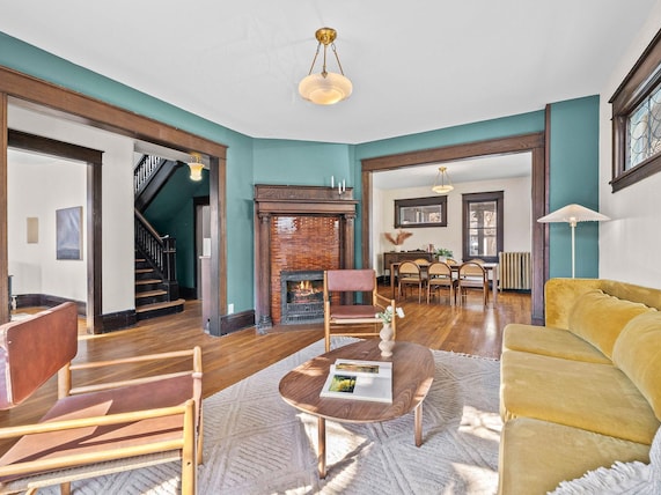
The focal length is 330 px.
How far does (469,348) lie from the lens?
3375 millimetres

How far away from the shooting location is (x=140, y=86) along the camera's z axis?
9.84 ft

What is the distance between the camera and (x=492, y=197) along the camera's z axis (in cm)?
751

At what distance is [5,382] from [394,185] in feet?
26.0

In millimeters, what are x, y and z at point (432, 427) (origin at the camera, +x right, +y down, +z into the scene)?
(593, 1054, 1919)

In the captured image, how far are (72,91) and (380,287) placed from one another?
22.3 ft

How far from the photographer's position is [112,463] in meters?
1.07

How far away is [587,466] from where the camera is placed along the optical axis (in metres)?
1.03

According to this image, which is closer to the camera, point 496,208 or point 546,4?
point 546,4

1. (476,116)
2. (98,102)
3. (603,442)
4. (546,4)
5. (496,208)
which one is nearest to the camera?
(603,442)

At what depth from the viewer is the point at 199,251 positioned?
7.04 meters

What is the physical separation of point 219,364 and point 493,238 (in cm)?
680

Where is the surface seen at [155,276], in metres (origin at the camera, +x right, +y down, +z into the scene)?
(-3.04, 0.51, 5.59)

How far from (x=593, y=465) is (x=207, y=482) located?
1.49 m

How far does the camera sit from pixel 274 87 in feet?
10.1

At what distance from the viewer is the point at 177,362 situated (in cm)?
303

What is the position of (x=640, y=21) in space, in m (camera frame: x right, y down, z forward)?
(2.07, -1.52, 2.23)

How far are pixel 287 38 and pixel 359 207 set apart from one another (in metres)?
2.71

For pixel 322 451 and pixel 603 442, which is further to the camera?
pixel 322 451

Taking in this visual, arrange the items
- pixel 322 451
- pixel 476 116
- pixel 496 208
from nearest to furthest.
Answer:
pixel 322 451
pixel 476 116
pixel 496 208

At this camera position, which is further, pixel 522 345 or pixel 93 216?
pixel 93 216

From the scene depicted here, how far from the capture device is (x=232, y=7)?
2.03 metres

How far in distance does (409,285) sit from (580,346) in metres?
5.74
